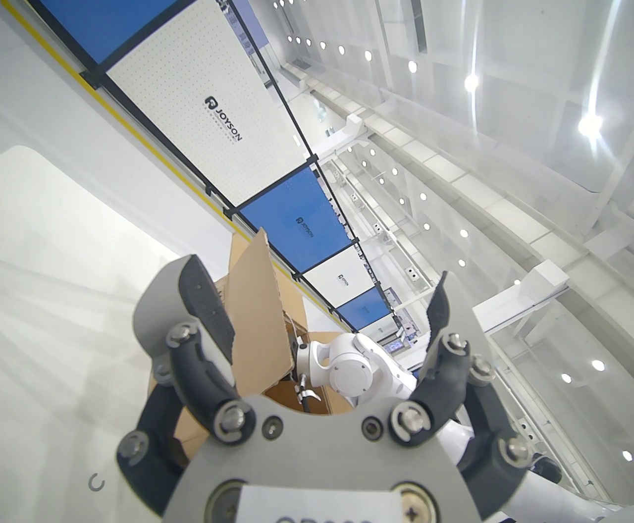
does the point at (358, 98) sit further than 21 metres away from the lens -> No
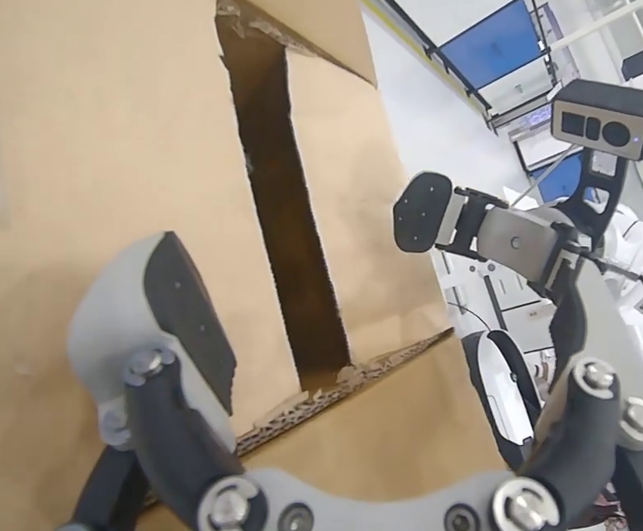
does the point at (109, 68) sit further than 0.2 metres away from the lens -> No
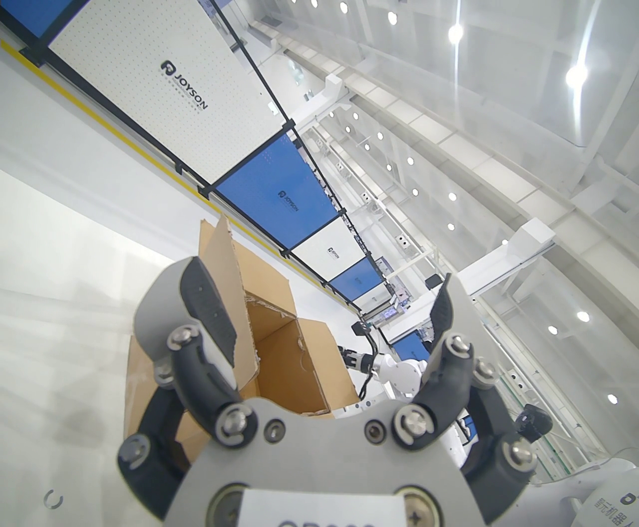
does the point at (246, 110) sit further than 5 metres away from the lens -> No
